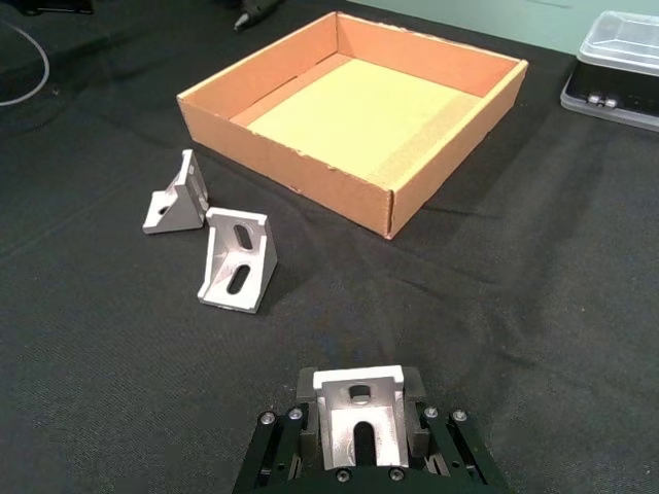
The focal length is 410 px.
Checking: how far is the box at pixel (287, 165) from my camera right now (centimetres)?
Around 27.9 cm.

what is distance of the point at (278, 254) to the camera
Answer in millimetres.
That's 258 mm.

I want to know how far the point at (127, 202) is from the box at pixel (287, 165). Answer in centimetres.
Roughly 12.4 cm.

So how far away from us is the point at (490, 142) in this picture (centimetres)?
Estimated at 32.6 cm.

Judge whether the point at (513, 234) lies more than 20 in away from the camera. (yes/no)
no

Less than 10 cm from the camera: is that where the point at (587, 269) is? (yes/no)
no

